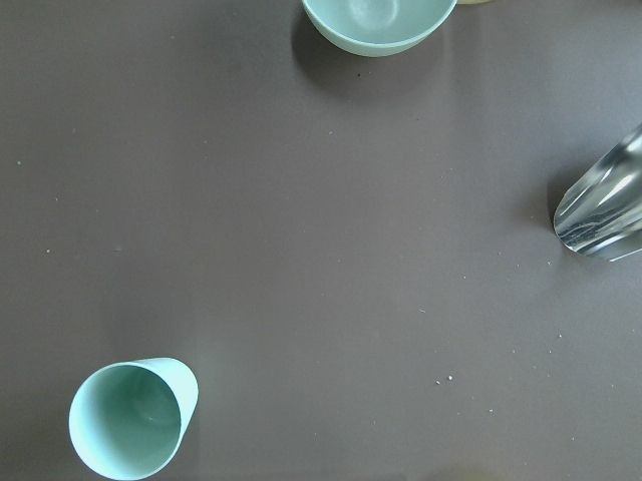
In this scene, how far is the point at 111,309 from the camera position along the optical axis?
394mm

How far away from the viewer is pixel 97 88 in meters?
0.408

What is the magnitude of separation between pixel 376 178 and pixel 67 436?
33.9cm

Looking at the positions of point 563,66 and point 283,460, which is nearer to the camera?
point 283,460

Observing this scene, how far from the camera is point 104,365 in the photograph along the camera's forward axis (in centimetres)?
39.0

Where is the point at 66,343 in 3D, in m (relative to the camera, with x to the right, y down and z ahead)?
(-0.215, 0.088, 0.391)

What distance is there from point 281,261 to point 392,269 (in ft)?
0.317

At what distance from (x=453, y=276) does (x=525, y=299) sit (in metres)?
0.065

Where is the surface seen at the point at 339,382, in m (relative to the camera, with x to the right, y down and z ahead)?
(0.015, 0.122, 0.393)

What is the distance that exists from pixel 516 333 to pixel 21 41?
1.655 ft

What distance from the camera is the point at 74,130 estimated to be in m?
0.404

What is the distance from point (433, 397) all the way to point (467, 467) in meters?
0.065

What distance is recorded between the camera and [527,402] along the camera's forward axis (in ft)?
1.299

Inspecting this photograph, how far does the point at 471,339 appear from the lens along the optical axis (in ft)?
1.309

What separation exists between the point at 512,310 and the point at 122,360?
335 millimetres

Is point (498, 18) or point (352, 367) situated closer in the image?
point (352, 367)

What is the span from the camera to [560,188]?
1.347 feet

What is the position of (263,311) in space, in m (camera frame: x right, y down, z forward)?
(-0.050, 0.062, 0.396)

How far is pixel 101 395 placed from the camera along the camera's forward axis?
0.337 m

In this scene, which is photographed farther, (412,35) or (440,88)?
(440,88)

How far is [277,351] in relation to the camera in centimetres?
39.4
